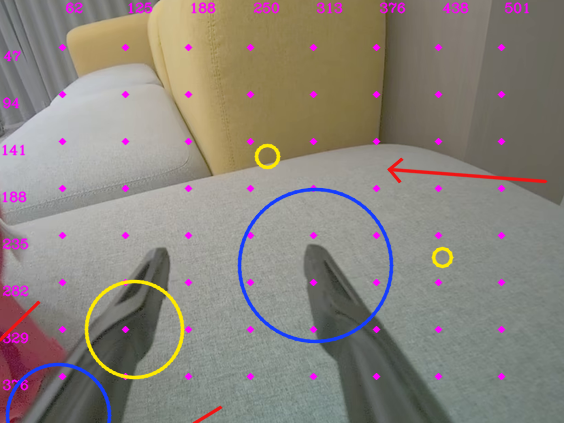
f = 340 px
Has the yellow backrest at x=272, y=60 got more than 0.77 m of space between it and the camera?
nope
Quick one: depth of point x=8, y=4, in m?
~2.679 m
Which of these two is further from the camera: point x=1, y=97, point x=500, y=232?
point x=1, y=97
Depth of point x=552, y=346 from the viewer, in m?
~0.201 m
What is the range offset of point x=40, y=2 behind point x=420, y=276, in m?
~2.521 m
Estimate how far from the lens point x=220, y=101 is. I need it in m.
~0.541 m
